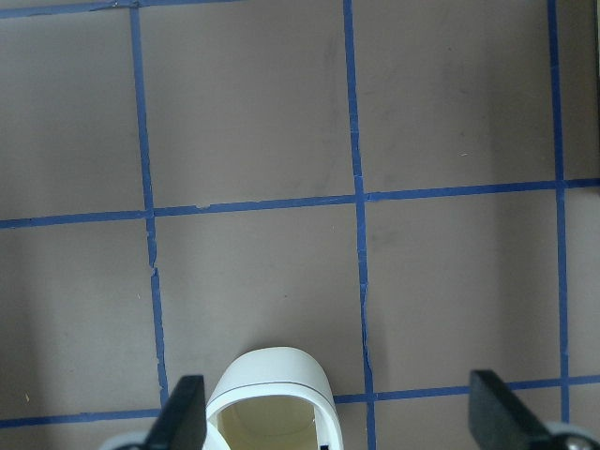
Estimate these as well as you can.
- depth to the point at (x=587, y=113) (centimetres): 49.1
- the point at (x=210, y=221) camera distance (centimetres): 49.5
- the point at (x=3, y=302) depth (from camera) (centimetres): 50.0
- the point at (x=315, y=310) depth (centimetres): 50.4
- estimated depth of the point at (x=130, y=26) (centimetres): 47.7
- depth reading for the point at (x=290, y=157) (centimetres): 49.1
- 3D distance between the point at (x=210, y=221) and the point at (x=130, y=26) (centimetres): 23.2
